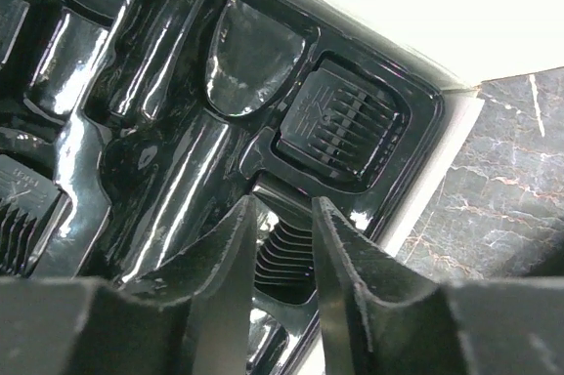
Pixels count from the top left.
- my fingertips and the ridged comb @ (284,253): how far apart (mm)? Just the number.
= 58
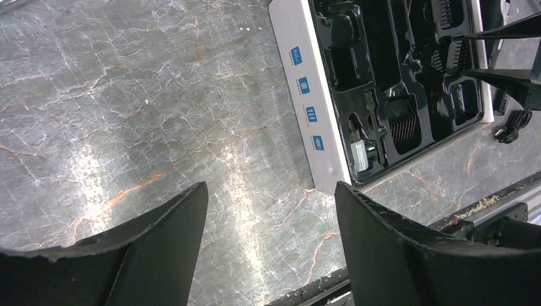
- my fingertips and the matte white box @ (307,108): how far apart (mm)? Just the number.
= 144
